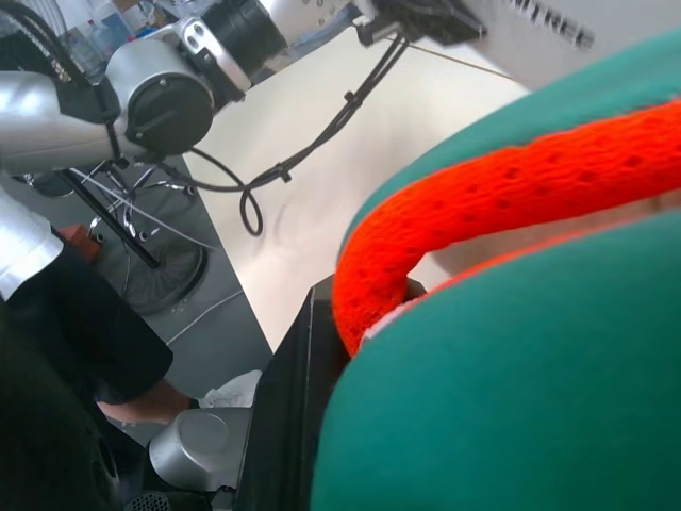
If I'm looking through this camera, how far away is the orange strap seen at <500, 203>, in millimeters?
60 mm.
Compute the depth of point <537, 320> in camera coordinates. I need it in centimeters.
5.8 cm.
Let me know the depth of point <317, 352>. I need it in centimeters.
6.4 cm.
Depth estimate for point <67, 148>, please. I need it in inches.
10.7 in.
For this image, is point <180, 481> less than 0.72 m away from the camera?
Yep.
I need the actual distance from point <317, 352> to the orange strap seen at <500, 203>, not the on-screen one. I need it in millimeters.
35 mm.
